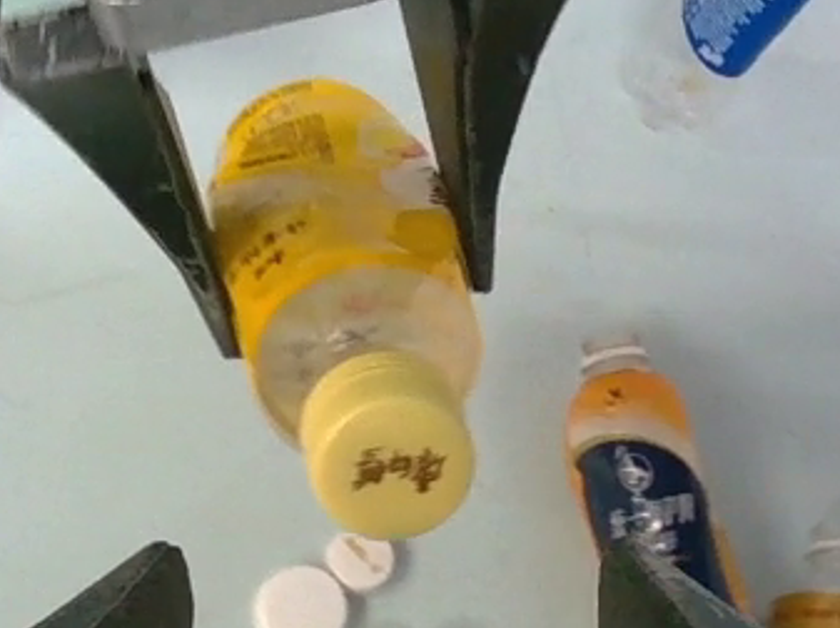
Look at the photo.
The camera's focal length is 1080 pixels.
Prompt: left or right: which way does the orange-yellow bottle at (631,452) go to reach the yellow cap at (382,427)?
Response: left

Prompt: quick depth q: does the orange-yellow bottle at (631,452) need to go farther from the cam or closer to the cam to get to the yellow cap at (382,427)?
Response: closer

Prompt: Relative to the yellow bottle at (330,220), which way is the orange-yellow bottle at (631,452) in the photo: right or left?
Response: right

